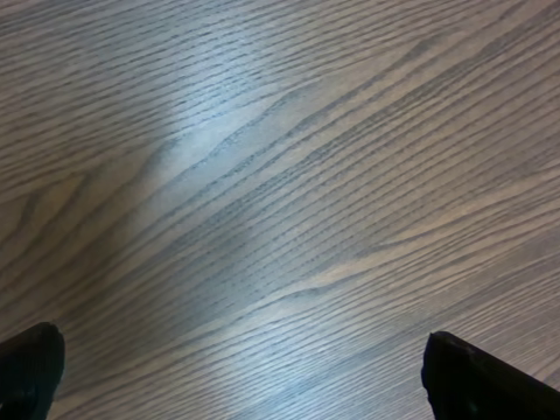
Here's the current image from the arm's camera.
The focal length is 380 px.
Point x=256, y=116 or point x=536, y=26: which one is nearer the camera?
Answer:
Point x=256, y=116
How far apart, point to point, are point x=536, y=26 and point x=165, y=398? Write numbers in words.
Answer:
Three hundred sixty-four millimetres
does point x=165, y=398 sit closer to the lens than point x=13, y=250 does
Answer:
Nope
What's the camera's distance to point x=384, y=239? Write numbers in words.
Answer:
Two hundred seventy-five millimetres
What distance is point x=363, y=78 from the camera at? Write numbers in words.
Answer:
Two hundred fifty millimetres
